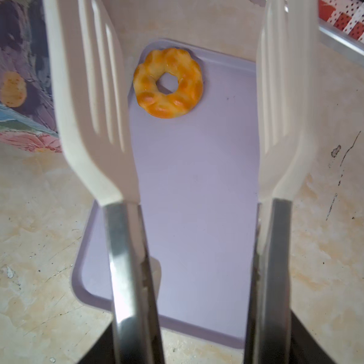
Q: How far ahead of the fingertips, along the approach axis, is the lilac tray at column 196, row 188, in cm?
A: 19.9 centimetres
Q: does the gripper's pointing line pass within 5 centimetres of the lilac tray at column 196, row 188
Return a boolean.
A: false
